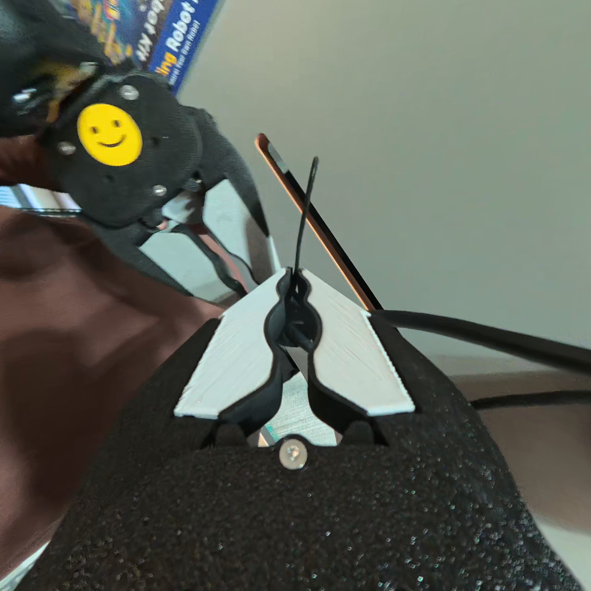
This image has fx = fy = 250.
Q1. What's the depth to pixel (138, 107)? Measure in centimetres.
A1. The camera is 11.8 centimetres from pixel (138, 107).

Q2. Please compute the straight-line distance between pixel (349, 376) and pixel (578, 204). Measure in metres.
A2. ~0.294 metres

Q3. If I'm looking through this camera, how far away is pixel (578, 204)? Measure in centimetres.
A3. Pixel (578, 204) sits about 21.9 centimetres away.

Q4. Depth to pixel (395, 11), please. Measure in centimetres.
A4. 24.5 centimetres.

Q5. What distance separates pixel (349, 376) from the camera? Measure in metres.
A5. About 0.073 metres from the camera.

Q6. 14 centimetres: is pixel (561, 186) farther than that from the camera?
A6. yes

